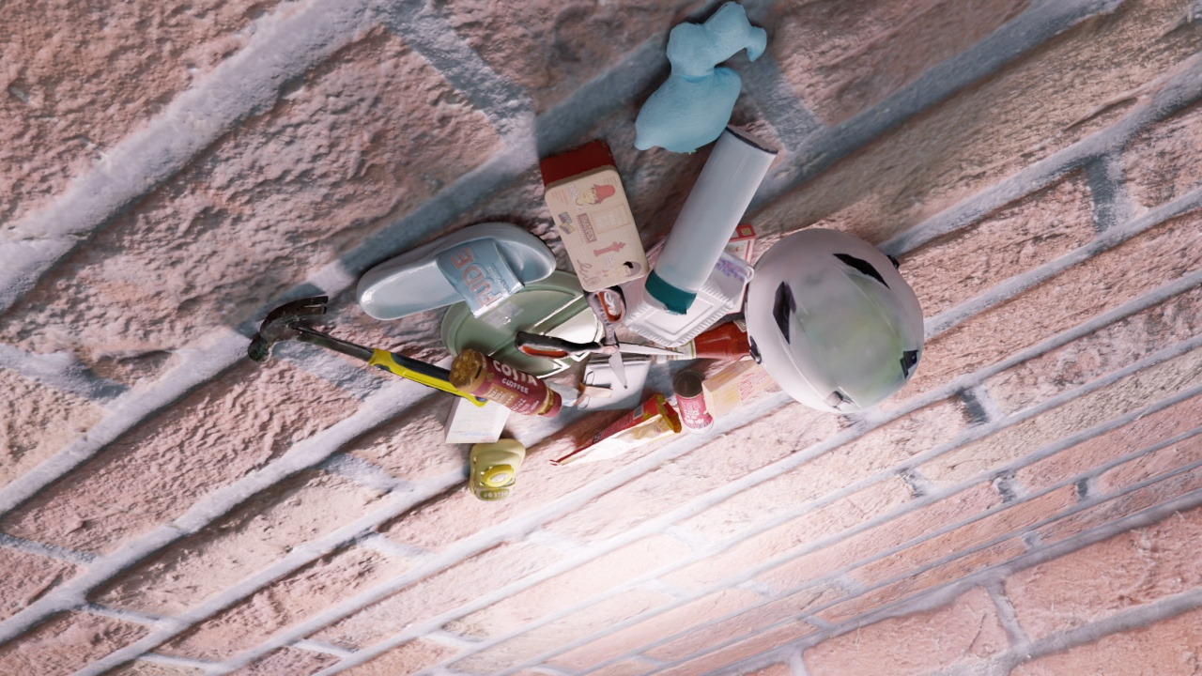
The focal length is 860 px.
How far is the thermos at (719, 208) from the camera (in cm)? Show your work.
Edges: (752, 136), (661, 304)
Physical size parallel to the image plane: about 21.9 cm
Size in pixels = sqrt((752 - 661)^2 + (304 - 136)^2) = 191 px
Distance = focal length * physical size / size in pixels = 860 * 21.9 / 191 = 98.6 cm
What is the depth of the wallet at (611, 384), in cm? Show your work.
Edges: (575, 405), (652, 360)
Physical size parallel to the image plane: about 13.6 cm
Size in pixels = sqrt((652 - 575)^2 + (405 - 360)^2) = 89 px
Distance = focal length * physical size / size in pixels = 860 * 13.6 / 89 = 131.4 cm
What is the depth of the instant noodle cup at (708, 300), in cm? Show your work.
Edges: (614, 327), (753, 256)
Physical size parallel to the image plane: about 20.2 cm
Size in pixels = sqrt((753 - 614)^2 + (327 - 256)^2) = 156 px
Distance = focal length * physical size / size in pixels = 860 * 20.2 / 156 = 111.4 cm
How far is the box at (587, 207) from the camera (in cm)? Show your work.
Edges: (569, 150), (616, 286)
Physical size parallel to the image plane: about 16.5 cm
Size in pixels = sqrt((616 - 569)^2 + (286 - 150)^2) = 144 px
Distance = focal length * physical size / size in pixels = 860 * 16.5 / 144 = 98.5 cm
